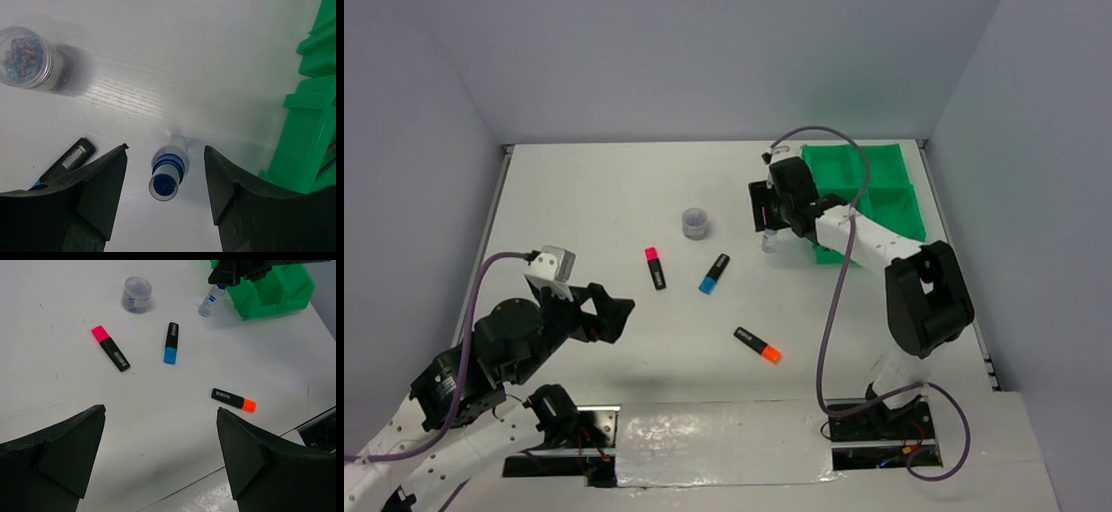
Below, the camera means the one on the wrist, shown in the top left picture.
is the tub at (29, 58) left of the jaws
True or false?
true

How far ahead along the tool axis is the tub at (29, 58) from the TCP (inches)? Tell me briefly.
I'd say 3.7 inches.

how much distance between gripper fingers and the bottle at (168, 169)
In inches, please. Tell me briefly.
I'd put it at 1.0 inches.

